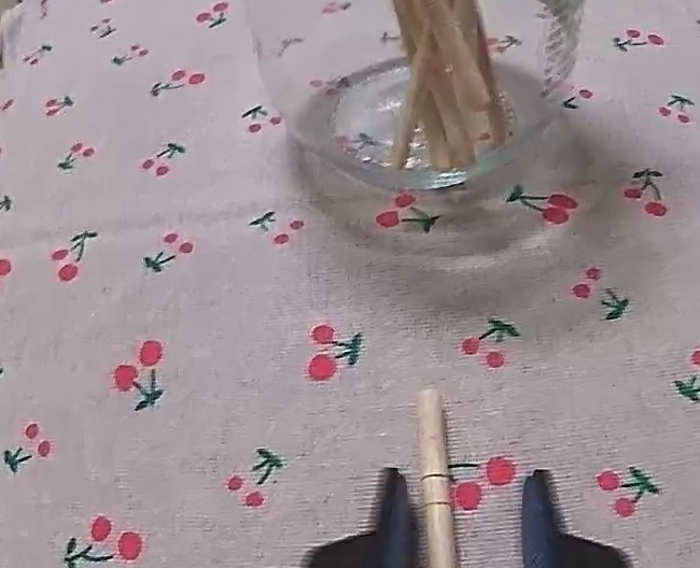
Tell me which of the surface at x=673, y=457 and the surface at x=82, y=377 is more distant from the lens. Answer in JSON. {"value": "surface at x=82, y=377"}
Is the surface at x=628, y=410 in front of the surface at x=270, y=243, as seen from the camera? Answer in JSON. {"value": true}
Work out how far the surface at x=37, y=419 is from the camera's viewpoint. [m] Answer in JSON. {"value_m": 0.151}
Measure how far the surface at x=270, y=243 and the surface at x=628, y=410 are from each other. [m] Answer in JSON. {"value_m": 0.097}
Camera-to-surface at x=363, y=240 range, in m? Answer in JSON. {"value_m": 0.170}
